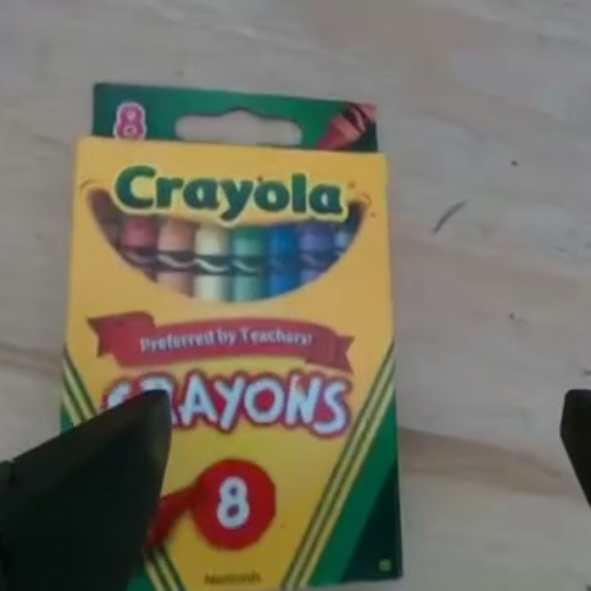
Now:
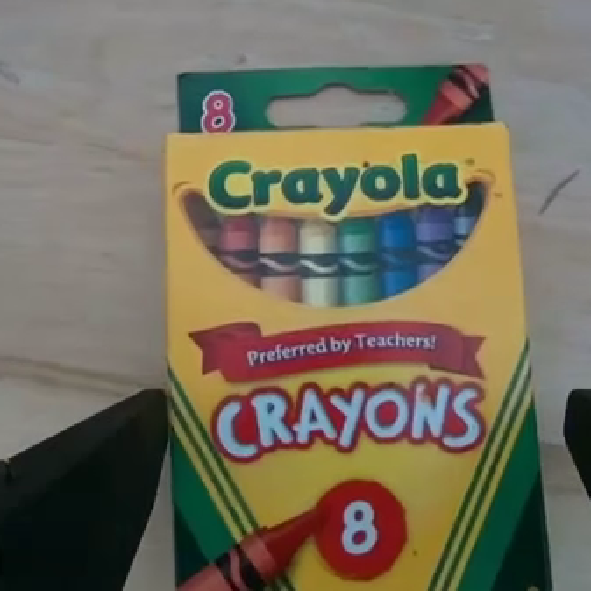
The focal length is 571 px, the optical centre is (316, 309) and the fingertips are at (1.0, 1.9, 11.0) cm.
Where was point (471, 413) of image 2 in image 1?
[339, 403]
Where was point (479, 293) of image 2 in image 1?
[352, 299]
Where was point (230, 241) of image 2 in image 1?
[131, 237]
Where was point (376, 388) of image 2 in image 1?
[256, 377]
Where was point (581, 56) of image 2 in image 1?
[470, 105]
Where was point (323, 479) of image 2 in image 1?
[203, 457]
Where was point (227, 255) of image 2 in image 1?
[127, 249]
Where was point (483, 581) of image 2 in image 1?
[342, 553]
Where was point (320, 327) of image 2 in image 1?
[208, 320]
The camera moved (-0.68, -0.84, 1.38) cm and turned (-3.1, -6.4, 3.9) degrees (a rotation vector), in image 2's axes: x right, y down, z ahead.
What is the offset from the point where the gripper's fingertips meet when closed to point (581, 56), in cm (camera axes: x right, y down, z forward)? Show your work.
Same point in image 1: (470, 105)
Lens distortion: small
Corrected for the turn = (470, 105) rotated by (3.1, 6.4, -3.9) degrees = (529, 48)
Shift in x = 529 - 581 = -52 px
Pixels from centre = 529 - 316 = 213 px
Depth = (focal length * move right - pixels from centre * move ahead) / shift = (571 * (-0.68) - 213 * 1.38) / (-52) = (-388.28 - 293.94) / (-52) = -682.22 / (-52) = 13.1 cm
Right of the camera ≈ 6.2 cm
Down from the camera ≈ -5.9 cm
From the fingertips = (right, down, depth) - fingertips = (6.2, -5.9, 13.1) - (1.0, 1.9, 11.0) = (5.2, -7.8, 2.1) cm
Between the fingers? no
